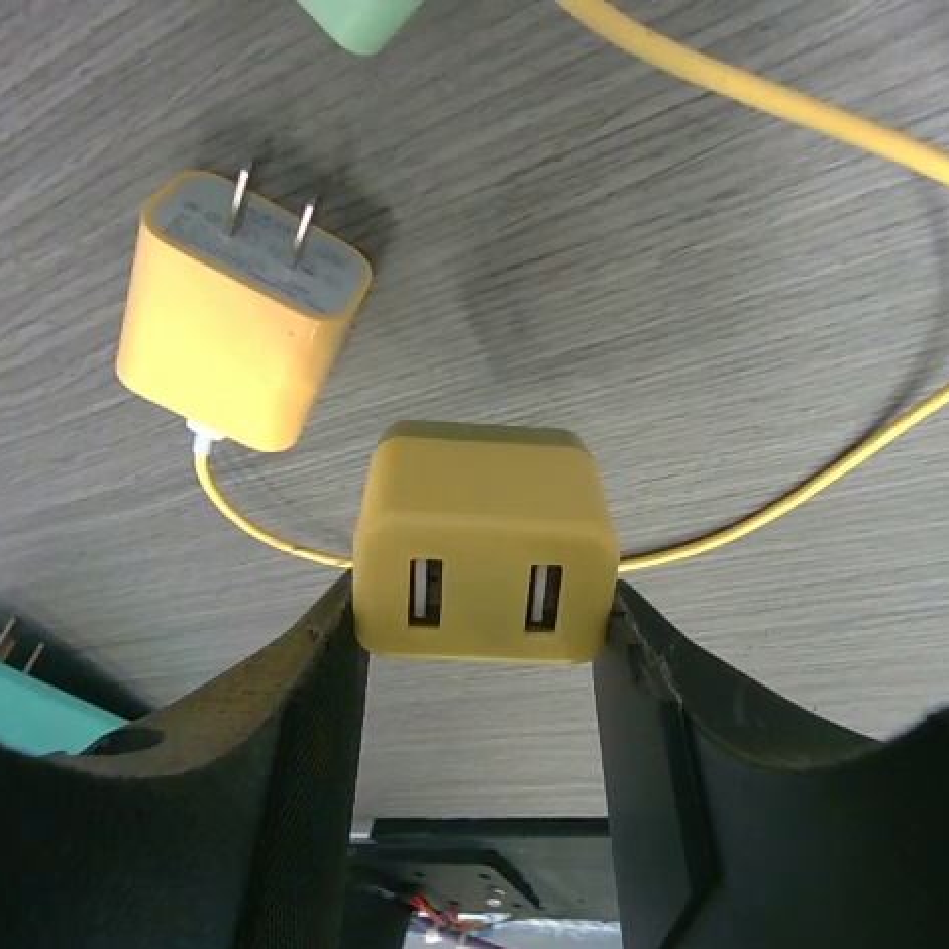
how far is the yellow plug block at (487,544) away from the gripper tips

0.035 meters

